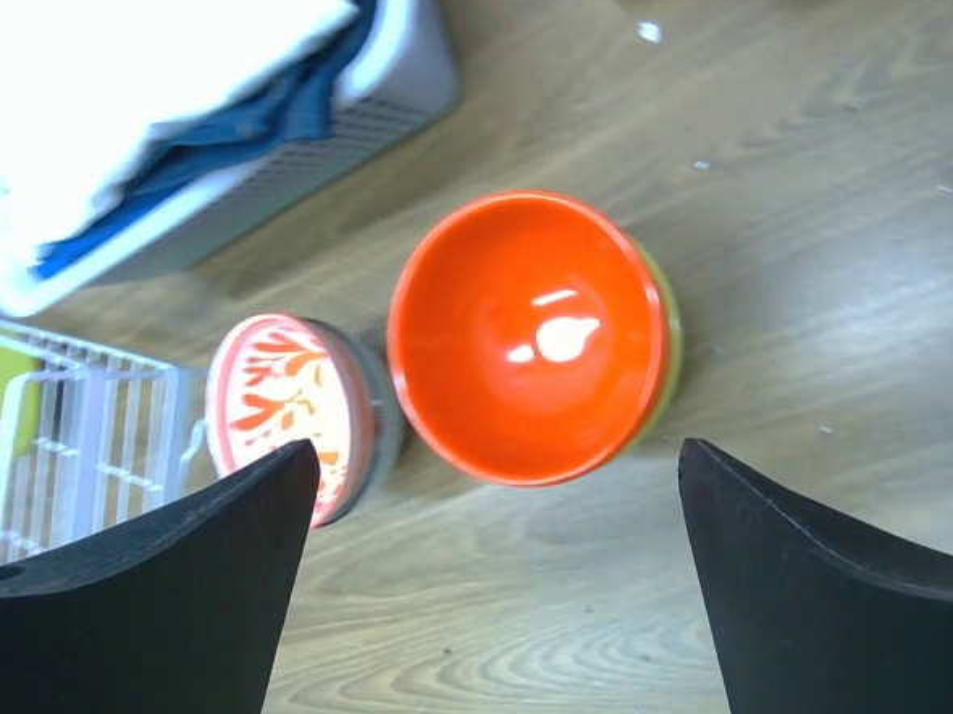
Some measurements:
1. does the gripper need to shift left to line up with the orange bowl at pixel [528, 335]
no
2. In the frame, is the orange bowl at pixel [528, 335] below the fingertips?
no
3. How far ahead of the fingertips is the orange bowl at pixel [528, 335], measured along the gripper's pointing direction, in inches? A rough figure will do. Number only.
5
